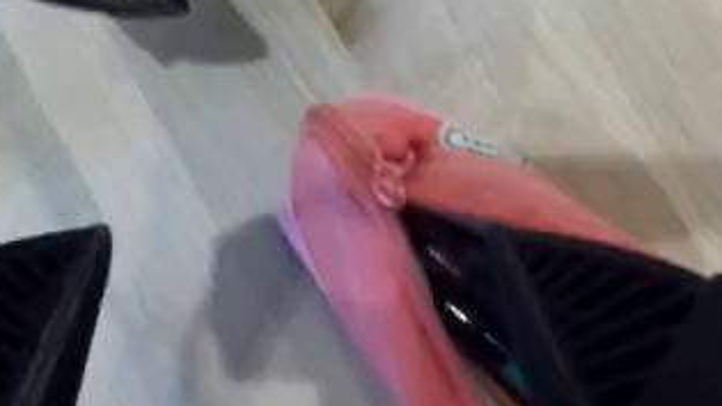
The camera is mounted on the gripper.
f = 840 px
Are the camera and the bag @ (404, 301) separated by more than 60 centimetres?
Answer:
No.
